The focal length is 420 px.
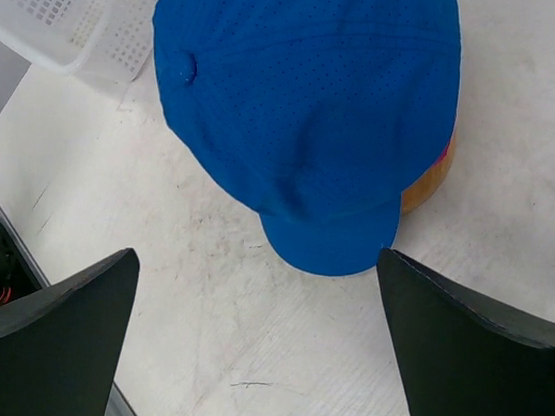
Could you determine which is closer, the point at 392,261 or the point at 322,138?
the point at 392,261

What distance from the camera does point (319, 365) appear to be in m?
0.377

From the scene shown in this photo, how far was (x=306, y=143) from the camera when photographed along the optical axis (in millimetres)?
203

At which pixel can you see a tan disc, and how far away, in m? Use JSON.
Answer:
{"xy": [430, 183], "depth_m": 0.353}

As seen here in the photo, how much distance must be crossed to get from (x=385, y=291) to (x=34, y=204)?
0.596 meters

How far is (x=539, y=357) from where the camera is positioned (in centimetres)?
6.5

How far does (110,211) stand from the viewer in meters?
0.525

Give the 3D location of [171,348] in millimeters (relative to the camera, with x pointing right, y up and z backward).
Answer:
(-115, -152, -445)

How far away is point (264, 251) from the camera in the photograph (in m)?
0.423

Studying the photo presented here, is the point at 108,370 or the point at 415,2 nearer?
the point at 108,370

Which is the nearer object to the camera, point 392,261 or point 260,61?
point 392,261

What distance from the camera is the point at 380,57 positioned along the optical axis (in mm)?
186

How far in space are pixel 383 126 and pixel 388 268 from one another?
8.7 cm

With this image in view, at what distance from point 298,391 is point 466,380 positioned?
1.051 ft

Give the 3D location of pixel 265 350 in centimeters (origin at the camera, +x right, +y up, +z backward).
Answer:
(-1.2, -13.7, -40.1)

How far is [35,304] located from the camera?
92 millimetres

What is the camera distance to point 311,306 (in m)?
0.392

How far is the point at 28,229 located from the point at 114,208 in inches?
6.69
